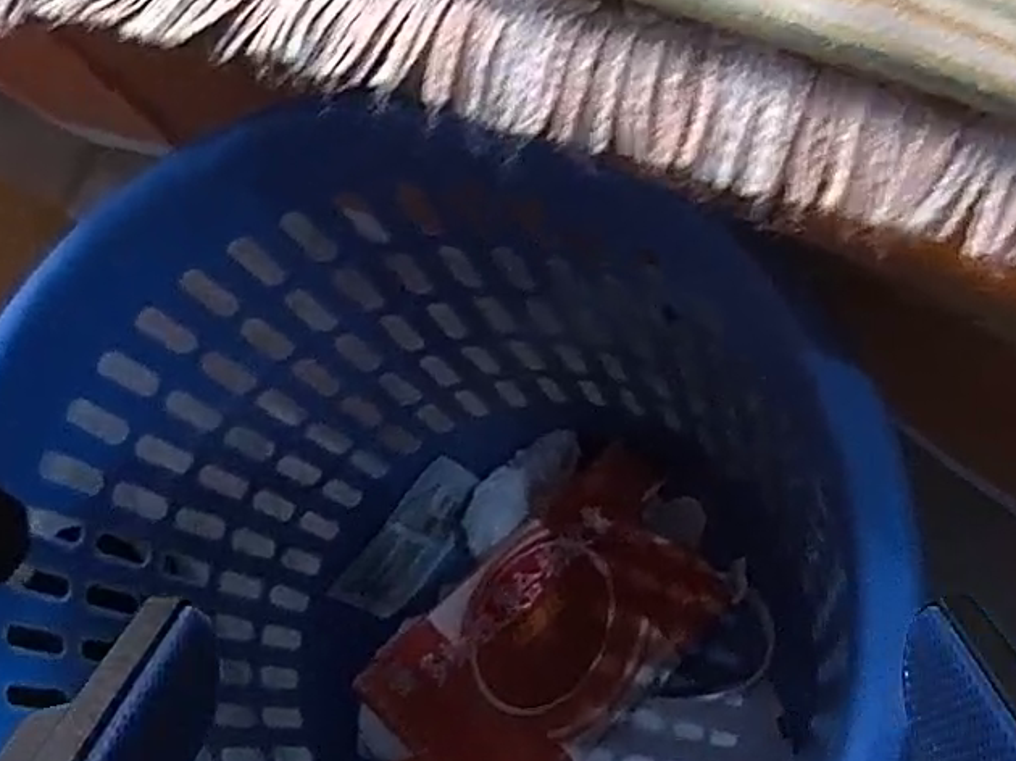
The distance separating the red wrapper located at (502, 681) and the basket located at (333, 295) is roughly 0.158 m.
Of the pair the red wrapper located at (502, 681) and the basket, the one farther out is the red wrapper.
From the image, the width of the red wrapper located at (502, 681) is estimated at 0.078 m.
